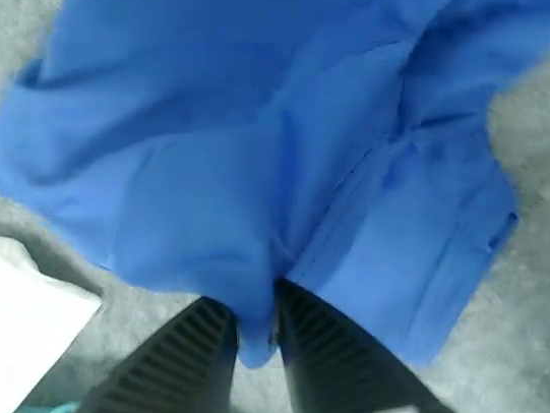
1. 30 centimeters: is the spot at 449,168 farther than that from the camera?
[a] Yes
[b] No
b
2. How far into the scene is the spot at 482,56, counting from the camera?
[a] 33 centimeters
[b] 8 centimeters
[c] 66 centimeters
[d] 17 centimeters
d
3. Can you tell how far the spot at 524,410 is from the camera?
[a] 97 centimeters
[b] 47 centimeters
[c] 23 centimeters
c
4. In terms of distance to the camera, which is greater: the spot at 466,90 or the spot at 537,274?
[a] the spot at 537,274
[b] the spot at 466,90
a
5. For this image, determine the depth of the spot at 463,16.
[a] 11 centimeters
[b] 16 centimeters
b
